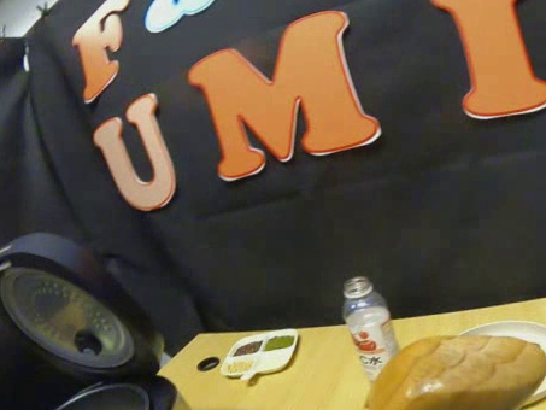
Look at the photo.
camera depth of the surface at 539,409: 33 centimetres
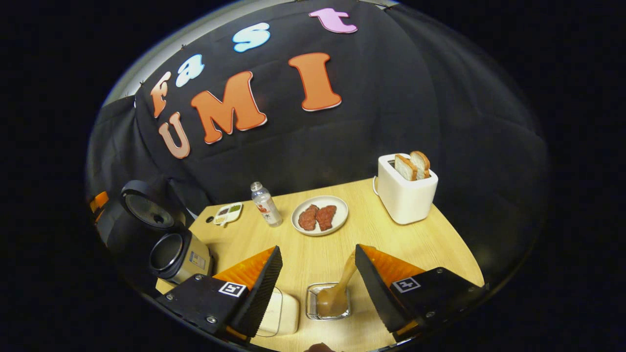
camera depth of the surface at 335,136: 65 centimetres
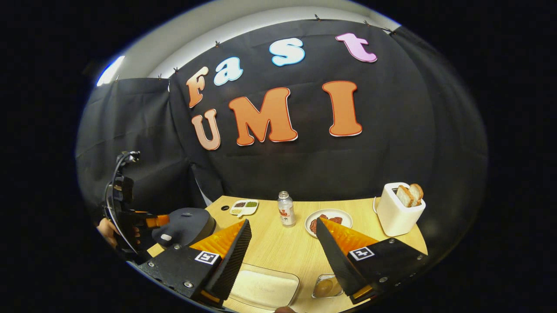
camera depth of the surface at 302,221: 58 centimetres
